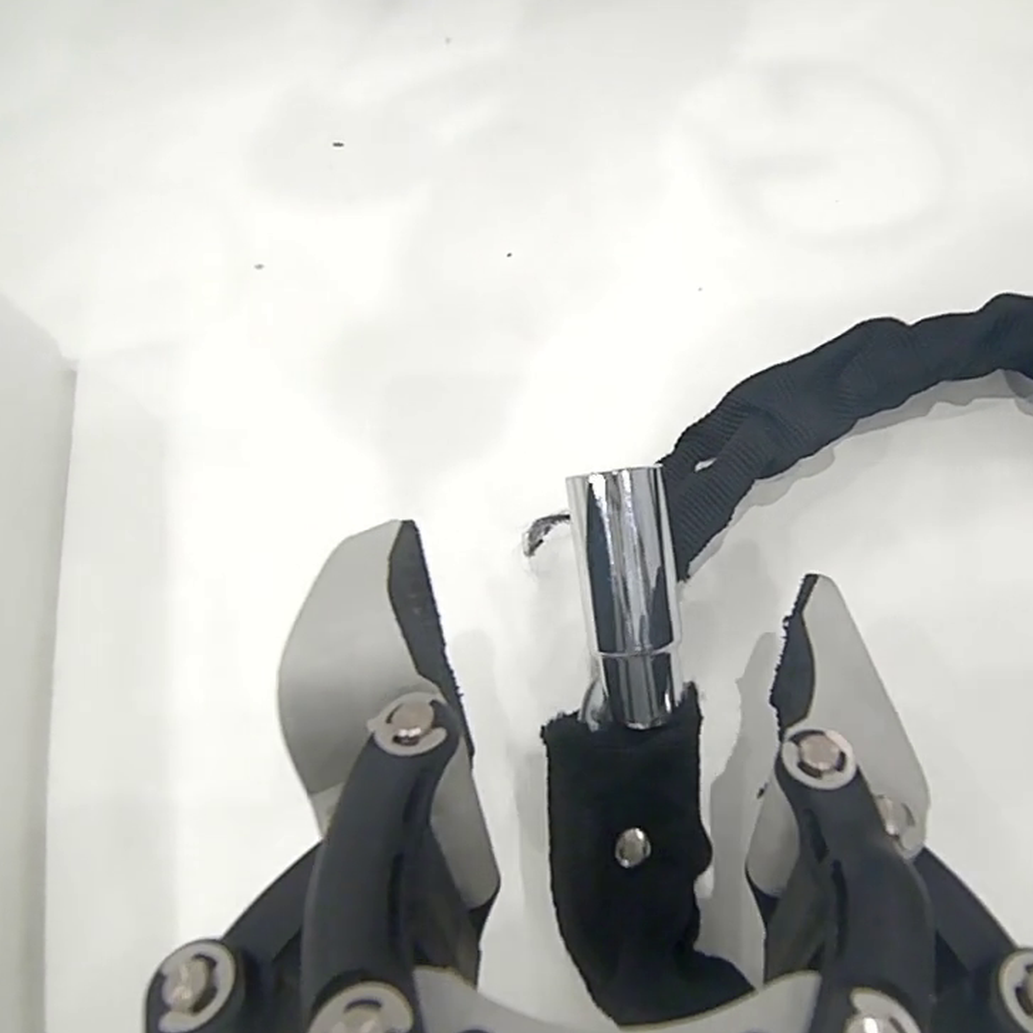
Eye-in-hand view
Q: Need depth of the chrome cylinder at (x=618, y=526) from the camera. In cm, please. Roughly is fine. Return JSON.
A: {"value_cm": 13}
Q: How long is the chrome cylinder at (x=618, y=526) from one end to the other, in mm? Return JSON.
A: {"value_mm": 48}
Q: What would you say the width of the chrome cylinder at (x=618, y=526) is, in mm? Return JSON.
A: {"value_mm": 17}
